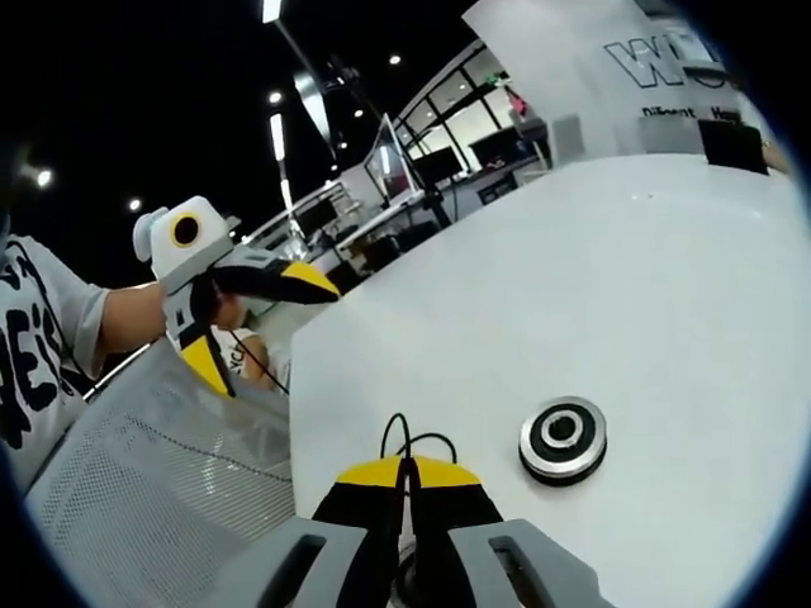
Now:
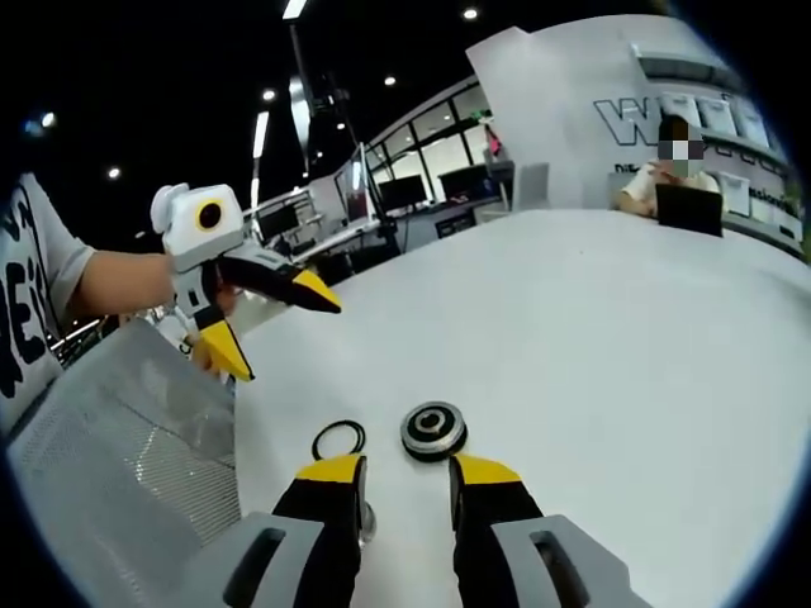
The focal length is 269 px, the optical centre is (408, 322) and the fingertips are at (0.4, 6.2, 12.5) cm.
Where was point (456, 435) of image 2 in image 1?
[598, 449]
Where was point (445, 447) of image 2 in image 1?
[582, 466]
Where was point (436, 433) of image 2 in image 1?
[572, 448]
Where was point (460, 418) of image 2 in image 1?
[601, 421]
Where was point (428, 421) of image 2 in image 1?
[560, 429]
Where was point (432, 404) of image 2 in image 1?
[561, 402]
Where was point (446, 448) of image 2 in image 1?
[584, 466]
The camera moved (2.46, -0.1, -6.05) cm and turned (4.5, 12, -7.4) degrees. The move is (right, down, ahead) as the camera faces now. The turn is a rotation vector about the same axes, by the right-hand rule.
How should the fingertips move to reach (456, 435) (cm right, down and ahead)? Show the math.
In image 1: (598, 449)
Lens distortion: too large to triangulate
Depth by eye: about 15.2 cm
Right of the camera: about 3.0 cm
Down from the camera: about 6.9 cm
Offset = (right, down, depth) - fingertips = (3.0, 6.9, 15.2) - (0.4, 6.2, 12.5) = (2.6, 0.7, 2.7) cm
If I closed now, would that point be between the fingertips? no
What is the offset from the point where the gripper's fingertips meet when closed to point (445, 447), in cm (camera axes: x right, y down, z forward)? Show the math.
In image 1: (582, 466)
Lens distortion: too large to triangulate
Depth by eye: about 14.9 cm
Right of the camera: about 2.2 cm
Down from the camera: about 7.6 cm
Offset = (right, down, depth) - fingertips = (2.2, 7.6, 14.9) - (0.4, 6.2, 12.5) = (1.8, 1.4, 2.4) cm
If I closed now, would that point be between the fingertips? no
